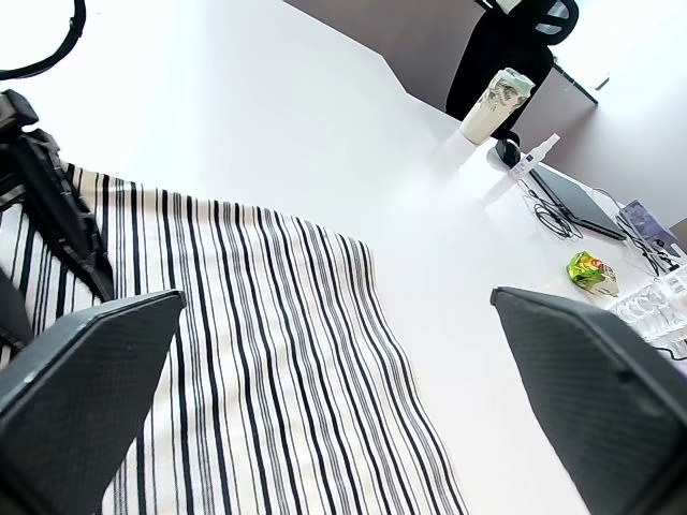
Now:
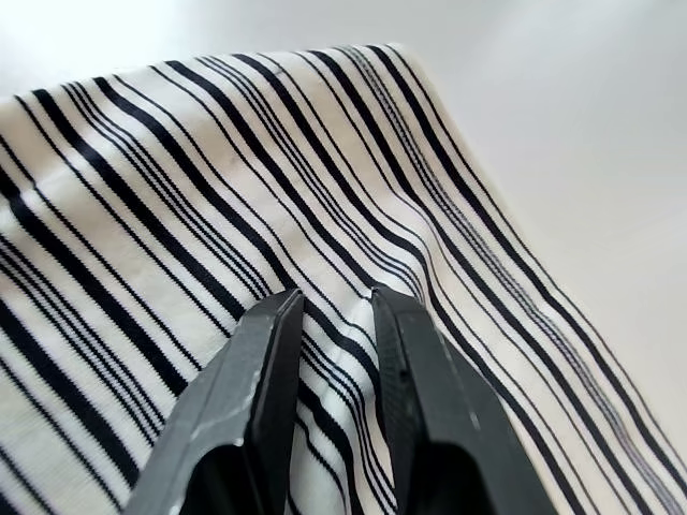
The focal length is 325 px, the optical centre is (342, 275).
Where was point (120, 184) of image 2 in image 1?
moved
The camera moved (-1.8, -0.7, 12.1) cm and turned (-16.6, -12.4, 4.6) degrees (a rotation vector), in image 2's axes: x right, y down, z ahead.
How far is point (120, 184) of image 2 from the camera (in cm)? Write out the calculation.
Match in image 1: it moved, so can't triangulate
Estimated depth ~ 8.9 cm
